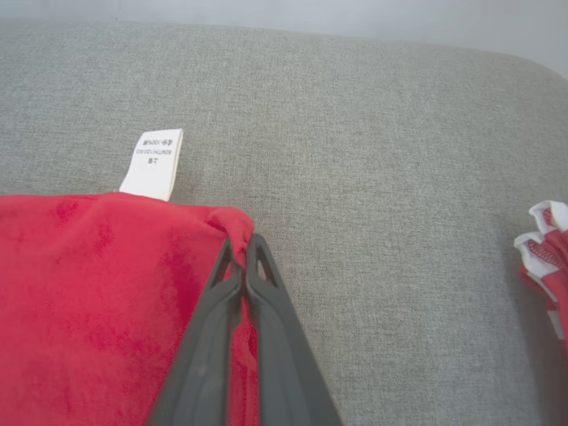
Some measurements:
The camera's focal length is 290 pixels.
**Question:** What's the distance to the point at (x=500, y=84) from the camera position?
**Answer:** Maybe 267 millimetres.

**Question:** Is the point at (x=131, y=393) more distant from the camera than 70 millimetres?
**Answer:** yes

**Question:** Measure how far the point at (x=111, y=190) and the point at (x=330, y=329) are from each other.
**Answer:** Best guess: 144 millimetres.

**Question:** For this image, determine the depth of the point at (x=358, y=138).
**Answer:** Maybe 207 millimetres.

